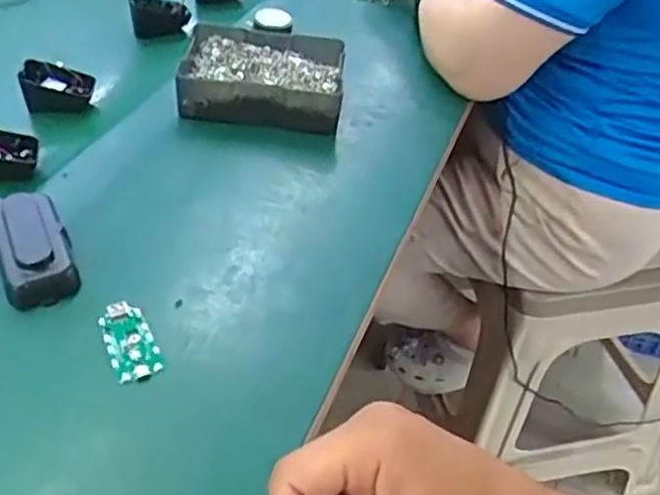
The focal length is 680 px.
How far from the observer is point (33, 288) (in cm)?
46.9

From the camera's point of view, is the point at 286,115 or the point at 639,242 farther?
the point at 639,242

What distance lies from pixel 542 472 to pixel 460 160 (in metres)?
0.55

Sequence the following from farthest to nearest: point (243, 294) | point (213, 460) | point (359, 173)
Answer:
point (359, 173) > point (243, 294) > point (213, 460)

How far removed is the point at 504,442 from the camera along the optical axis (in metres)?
1.03

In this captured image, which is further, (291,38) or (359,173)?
(291,38)

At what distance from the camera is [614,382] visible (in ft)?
4.50

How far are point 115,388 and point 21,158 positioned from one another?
10.31 inches

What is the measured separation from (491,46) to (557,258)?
0.871 feet

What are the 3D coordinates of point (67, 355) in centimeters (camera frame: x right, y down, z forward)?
(-17.3, 7.1, 44.3)

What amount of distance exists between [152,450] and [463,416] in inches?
32.70

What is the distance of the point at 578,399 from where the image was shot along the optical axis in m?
1.38

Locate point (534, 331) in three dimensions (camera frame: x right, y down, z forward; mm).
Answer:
(265, 109, 905)

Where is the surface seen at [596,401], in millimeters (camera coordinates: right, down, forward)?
(524, 304, 1376)

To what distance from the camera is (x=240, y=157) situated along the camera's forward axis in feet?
2.07

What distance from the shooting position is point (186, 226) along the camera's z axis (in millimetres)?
543

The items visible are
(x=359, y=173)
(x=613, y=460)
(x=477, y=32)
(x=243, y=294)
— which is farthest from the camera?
(x=613, y=460)

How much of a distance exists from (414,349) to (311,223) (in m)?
0.61

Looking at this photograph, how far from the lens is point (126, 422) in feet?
1.37

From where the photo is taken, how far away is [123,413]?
42.3 cm

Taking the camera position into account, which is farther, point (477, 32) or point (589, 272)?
point (589, 272)

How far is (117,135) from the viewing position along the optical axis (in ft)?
2.15

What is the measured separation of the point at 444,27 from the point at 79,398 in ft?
1.83
